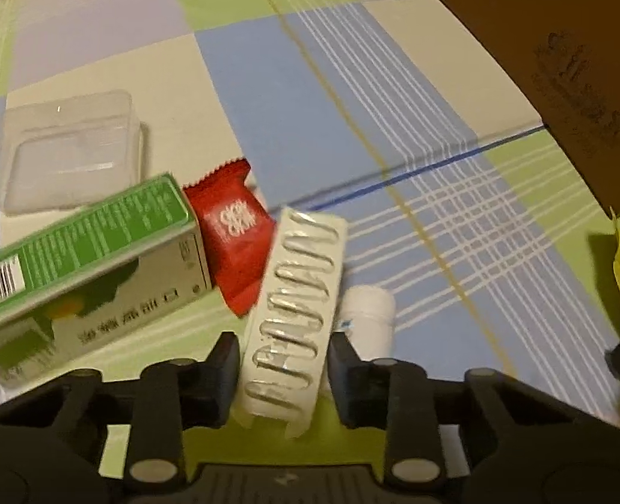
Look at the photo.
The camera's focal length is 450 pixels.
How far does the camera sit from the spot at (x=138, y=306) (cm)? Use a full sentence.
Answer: In camera coordinates, the spot at (x=138, y=306) has a depth of 18.0 cm.
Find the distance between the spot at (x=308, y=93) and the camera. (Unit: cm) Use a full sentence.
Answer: Relative to the camera, the spot at (x=308, y=93) sits at a depth of 27.6 cm.
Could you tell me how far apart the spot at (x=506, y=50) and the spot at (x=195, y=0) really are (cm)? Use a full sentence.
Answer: The real-world distance between the spot at (x=506, y=50) and the spot at (x=195, y=0) is approximately 25.5 cm.
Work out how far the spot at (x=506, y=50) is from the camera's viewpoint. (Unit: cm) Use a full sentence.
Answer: The distance from the camera to the spot at (x=506, y=50) is 30.6 cm.
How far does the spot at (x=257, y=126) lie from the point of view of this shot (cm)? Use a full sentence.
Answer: Relative to the camera, the spot at (x=257, y=126) sits at a depth of 25.8 cm.
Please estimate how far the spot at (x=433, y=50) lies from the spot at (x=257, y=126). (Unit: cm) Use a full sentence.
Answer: Taking depth into account, the spot at (x=433, y=50) and the spot at (x=257, y=126) are 16.4 cm apart.
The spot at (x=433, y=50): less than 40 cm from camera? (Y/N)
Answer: Y.
